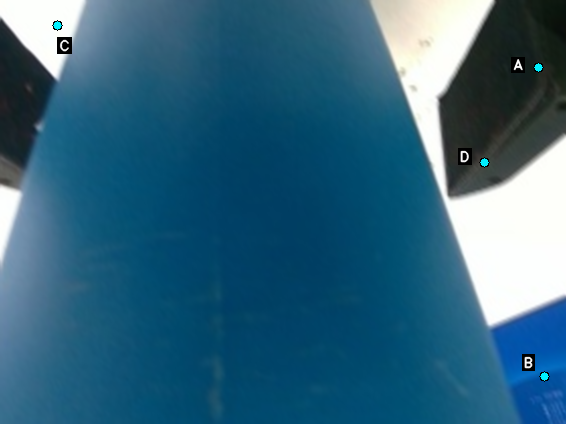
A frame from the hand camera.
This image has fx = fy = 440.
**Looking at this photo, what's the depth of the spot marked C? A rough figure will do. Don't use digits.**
One hundred thirty-four millimetres

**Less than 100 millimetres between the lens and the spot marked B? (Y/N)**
N

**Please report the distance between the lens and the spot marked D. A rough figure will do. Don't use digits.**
Seventy-six millimetres

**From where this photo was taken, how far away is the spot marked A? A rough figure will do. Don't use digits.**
Fifty-nine millimetres

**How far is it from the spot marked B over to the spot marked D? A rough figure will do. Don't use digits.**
Three hundred four millimetres

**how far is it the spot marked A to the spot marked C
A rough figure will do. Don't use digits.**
One hundred thirty-four millimetres

